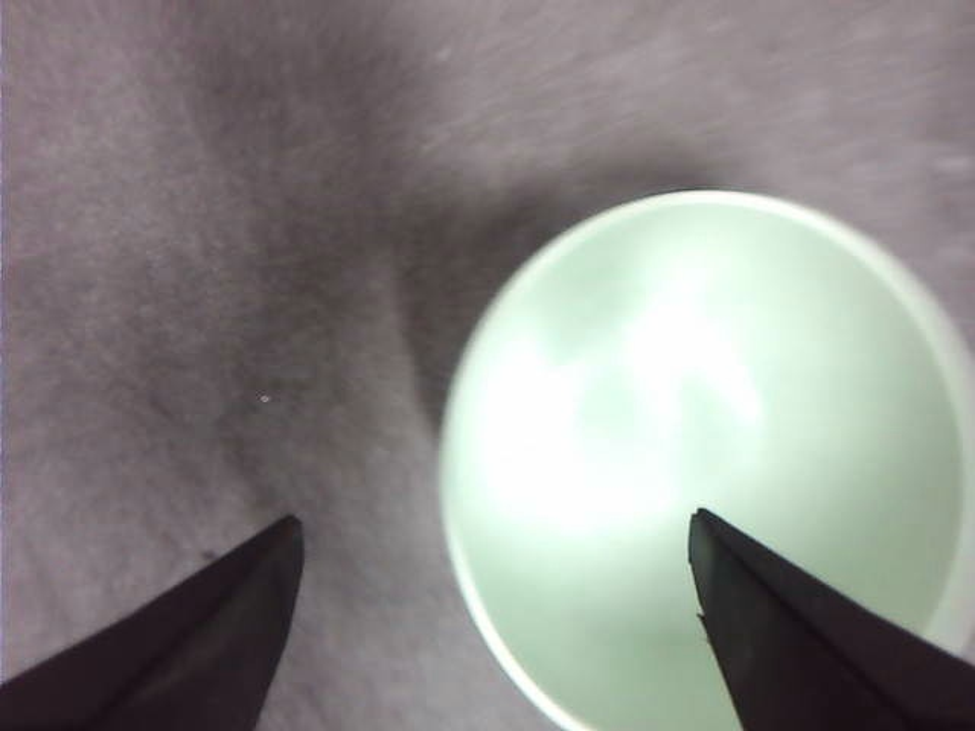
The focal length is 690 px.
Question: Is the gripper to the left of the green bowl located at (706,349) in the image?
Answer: yes

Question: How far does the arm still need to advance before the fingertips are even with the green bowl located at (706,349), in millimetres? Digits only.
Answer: 95

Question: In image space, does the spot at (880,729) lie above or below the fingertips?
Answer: below

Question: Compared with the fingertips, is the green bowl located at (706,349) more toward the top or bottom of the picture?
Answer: top

